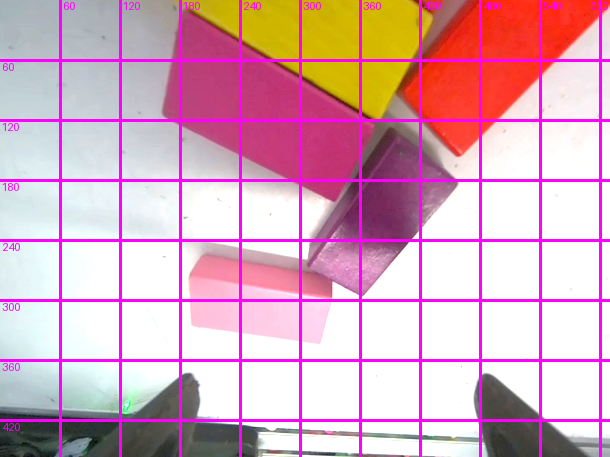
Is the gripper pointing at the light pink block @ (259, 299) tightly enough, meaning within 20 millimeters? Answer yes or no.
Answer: no
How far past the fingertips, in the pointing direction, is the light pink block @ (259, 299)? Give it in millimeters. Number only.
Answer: 32
